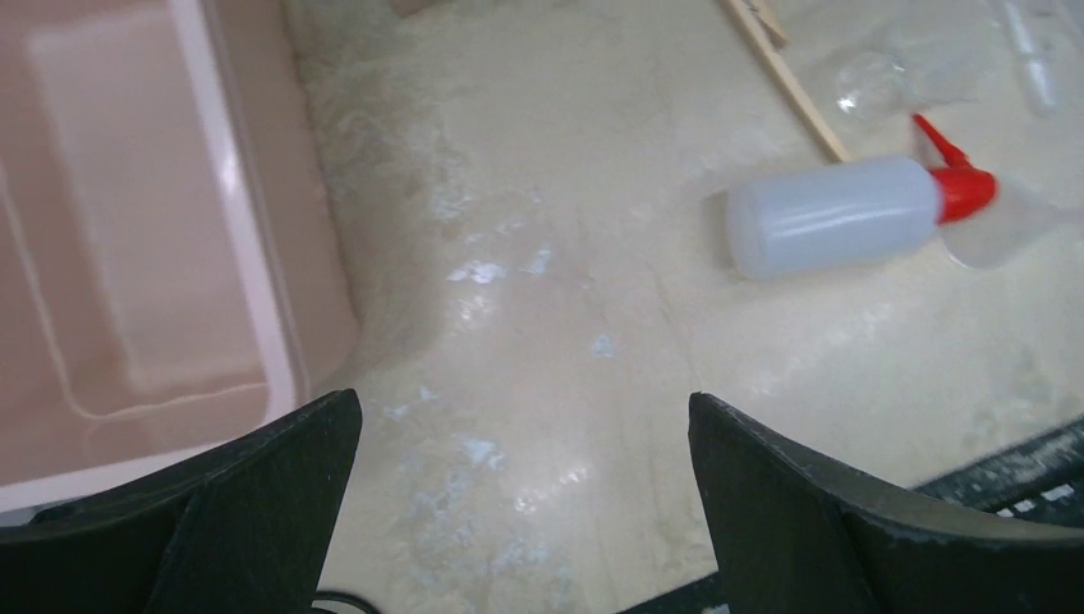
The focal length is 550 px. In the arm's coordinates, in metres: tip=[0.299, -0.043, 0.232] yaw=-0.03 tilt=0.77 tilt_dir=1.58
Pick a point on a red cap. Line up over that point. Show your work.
Red cap: pixel (969, 184)
Where the gripper would land: (548, 324)
Error right in the image ≈ 0.242 m
Error up in the image ≈ 0.087 m
Image right, in the arm's axes = (cos(yaw), sin(yaw)) = (cos(-0.03), sin(-0.03)) = (1.000, -0.030)
Image up, in the arm's axes = (-sin(yaw), cos(yaw)) = (0.030, 1.000)
Move = error right × image right + error up × image up = 0.242 × (1.000, -0.030) + 0.087 × (0.030, 1.000) = (0.245, 0.080) m
Goal = tip + move = (0.299, -0.043) + (0.245, 0.080) = (0.544, 0.037) m
Distance to move = √(0.245² + 0.080²) = 0.258 m
Lined up to begin with (within 0.02 m)? 0.258 ≥ 0.02, so no
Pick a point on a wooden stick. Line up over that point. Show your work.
Wooden stick: pixel (791, 90)
Where the gripper would land: (548, 324)
Error right in the image ≈ 0.149 m
Error up in the image ≈ 0.149 m
Image right, in the arm's axes = (cos(yaw), sin(yaw)) = (cos(-0.03), sin(-0.03)) = (1.000, -0.030)
Image up, in the arm's axes = (-sin(yaw), cos(yaw)) = (0.030, 1.000)
Move = error right × image right + error up × image up = 0.149 × (1.000, -0.030) + 0.149 × (0.030, 1.000) = (0.153, 0.145) m
Goal = tip + move = (0.299, -0.043) + (0.153, 0.145) = (0.452, 0.102) m
Distance to move = √(0.153² + 0.145²) = 0.211 m
Lined up to begin with (within 0.02 m)? 0.211 ≥ 0.02, so no
